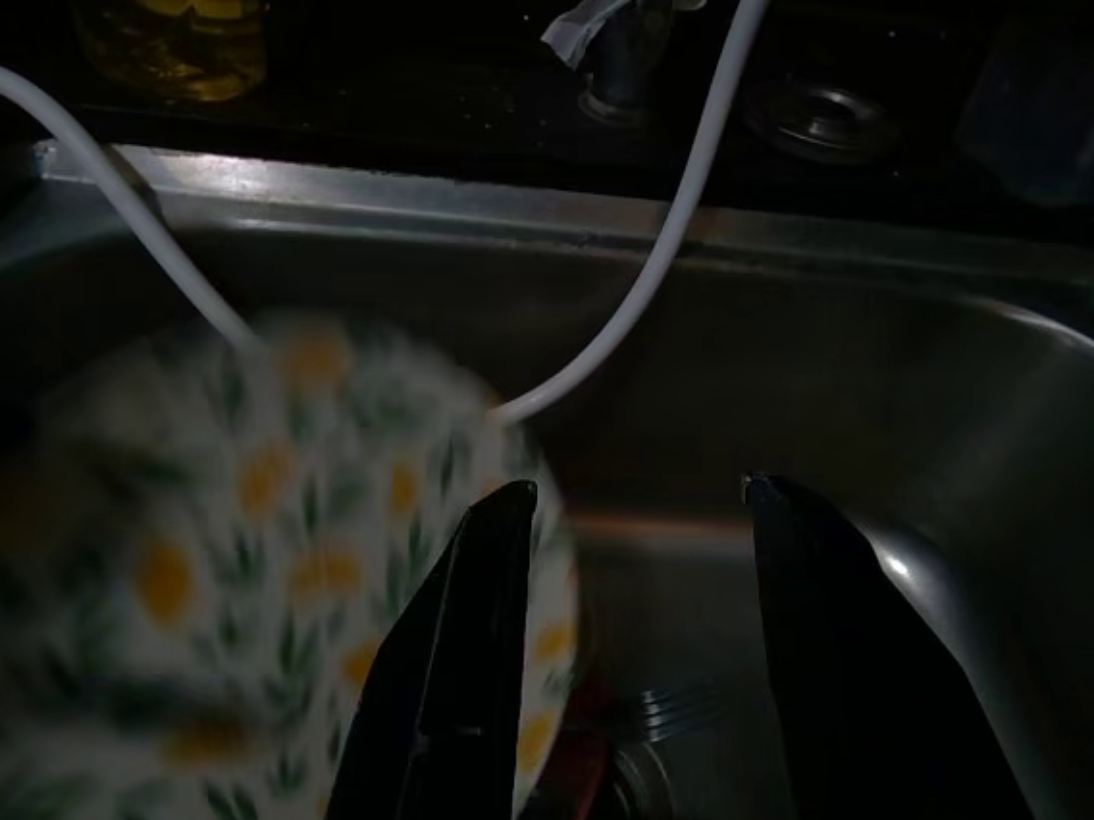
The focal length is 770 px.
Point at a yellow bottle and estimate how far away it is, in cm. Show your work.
Pixel: (164, 2)
Opposite edges: (76, 17), (260, 17)
Apparent span = 260 - 76 = 184 px
Actual span ~ 7.8 cm
Depth = focal length * actual span / apparent span = 770 * 7.8 / 184 = 32.6 cm
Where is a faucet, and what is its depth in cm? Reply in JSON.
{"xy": [626, 51], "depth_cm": 31.6}
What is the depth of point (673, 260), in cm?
34.0
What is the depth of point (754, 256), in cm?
34.9
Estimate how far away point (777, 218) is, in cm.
35.6
